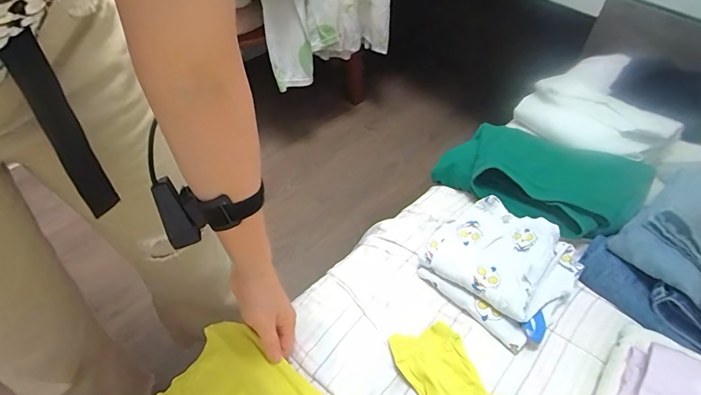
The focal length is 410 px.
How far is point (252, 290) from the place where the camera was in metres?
0.45

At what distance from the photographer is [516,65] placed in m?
1.26

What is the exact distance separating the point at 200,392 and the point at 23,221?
11.42 inches

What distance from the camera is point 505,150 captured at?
0.68 meters

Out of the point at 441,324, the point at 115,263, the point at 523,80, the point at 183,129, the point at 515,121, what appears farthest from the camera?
the point at 523,80

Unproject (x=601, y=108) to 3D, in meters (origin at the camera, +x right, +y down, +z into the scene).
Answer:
(0.459, -0.163, 0.757)

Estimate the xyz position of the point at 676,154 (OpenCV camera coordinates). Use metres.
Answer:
(0.582, -0.077, 0.740)

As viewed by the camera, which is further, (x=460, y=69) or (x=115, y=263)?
(x=460, y=69)

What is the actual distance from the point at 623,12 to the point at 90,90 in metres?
1.09

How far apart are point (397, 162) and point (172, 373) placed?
0.94 m

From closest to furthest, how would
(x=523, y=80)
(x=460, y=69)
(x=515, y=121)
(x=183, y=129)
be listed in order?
(x=183, y=129) < (x=515, y=121) < (x=523, y=80) < (x=460, y=69)

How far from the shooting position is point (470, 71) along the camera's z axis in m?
1.50

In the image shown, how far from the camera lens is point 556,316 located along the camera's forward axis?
0.53m

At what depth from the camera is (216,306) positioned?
692 mm

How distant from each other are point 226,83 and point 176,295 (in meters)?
0.47

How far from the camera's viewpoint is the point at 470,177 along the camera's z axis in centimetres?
66.9

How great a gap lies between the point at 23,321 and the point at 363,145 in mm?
1206

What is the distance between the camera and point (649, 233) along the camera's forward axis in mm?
516

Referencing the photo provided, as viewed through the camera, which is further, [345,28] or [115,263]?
[345,28]

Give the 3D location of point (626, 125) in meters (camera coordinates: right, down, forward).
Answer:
(0.471, -0.123, 0.707)

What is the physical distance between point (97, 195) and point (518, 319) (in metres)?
0.48

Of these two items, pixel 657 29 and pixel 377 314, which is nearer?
pixel 377 314

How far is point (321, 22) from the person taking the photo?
1174mm
